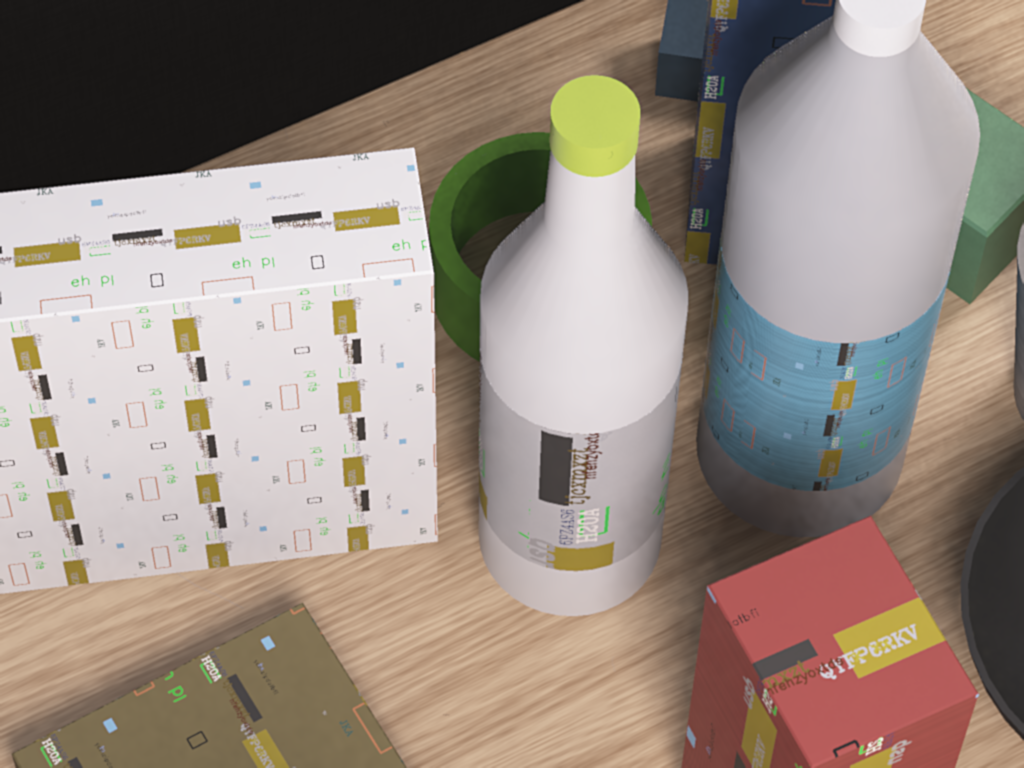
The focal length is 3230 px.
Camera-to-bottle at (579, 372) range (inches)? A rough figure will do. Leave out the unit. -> 46
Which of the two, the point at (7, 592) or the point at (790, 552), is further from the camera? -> point at (7, 592)
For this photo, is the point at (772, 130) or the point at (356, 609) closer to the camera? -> point at (772, 130)
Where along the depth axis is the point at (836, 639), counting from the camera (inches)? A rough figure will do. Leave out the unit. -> 44
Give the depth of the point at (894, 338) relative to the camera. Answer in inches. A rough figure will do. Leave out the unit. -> 48
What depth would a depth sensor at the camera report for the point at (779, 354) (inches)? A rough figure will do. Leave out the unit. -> 48
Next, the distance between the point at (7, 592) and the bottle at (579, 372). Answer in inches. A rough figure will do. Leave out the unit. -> 12
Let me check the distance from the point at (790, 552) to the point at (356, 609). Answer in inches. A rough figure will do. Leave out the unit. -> 10
